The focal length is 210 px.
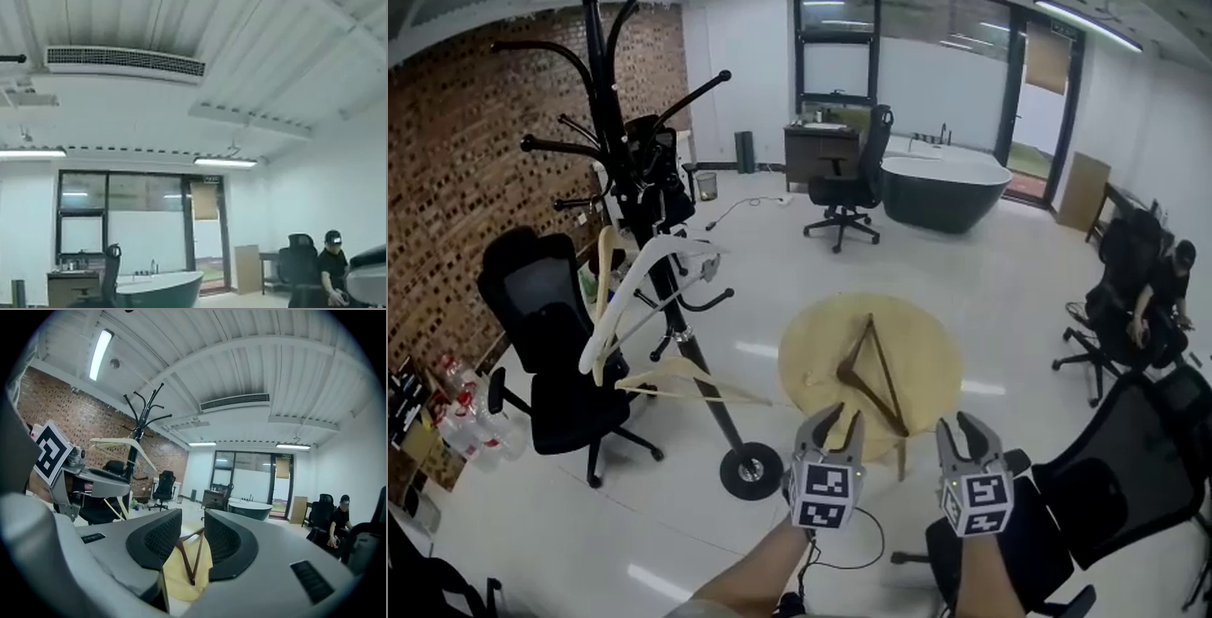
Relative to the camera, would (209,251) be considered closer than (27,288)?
No

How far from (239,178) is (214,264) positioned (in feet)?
7.817

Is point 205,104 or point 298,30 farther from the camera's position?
point 205,104

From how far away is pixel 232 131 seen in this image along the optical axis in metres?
4.389

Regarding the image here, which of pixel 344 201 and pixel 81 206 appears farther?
pixel 81 206

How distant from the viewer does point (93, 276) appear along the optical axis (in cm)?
295.1

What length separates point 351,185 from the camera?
11.011ft

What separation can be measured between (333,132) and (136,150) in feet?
13.795

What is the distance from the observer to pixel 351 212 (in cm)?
323.9

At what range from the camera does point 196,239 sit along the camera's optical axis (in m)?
5.004

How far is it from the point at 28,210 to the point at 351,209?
6412 millimetres

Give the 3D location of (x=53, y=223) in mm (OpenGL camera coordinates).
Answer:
(-3026, -1361, -3926)

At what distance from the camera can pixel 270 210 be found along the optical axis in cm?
533.1

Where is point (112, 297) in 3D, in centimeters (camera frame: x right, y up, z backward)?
(-101.7, -173.1, -213.0)

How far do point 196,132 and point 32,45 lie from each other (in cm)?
307.0

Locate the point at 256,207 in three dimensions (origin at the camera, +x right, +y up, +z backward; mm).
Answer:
(1717, -1393, -5441)

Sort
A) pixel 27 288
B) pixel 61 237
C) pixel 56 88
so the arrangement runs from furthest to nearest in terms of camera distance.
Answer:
1. pixel 61 237
2. pixel 27 288
3. pixel 56 88

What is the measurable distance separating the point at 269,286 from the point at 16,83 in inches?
239.76

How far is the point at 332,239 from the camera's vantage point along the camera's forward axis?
2.097m

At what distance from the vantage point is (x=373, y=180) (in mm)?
2979

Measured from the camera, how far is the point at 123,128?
158.09 inches

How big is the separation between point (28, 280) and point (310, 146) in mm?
6608

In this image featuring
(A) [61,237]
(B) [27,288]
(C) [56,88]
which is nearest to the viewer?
(C) [56,88]
